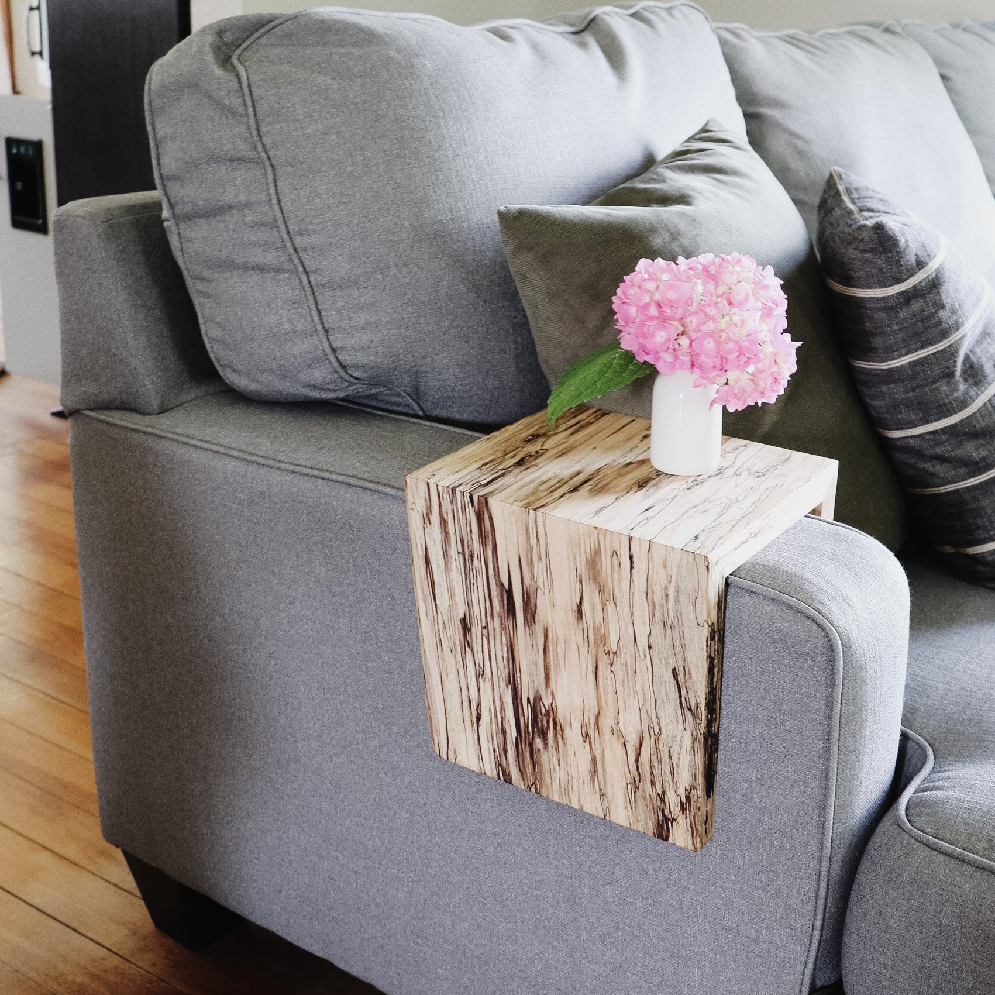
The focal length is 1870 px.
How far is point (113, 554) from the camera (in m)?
1.879
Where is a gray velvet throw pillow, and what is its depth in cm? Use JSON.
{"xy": [695, 226], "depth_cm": 171.6}
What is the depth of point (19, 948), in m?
2.009
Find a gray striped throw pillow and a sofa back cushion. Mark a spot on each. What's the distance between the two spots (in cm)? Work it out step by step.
Gray striped throw pillow: pixel (957, 402), depth: about 174.0 cm
Sofa back cushion: pixel (402, 186), depth: about 171.8 cm
Offset across the image: about 55.1 cm
Depth offset = 174.0 - 171.8 = 2.2 cm
Distance = sqrt(offset across the image^2 + depth offset^2) = sqrt(55.1^2 + 2.2^2) = 55.1 cm
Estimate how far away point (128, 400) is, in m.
1.831
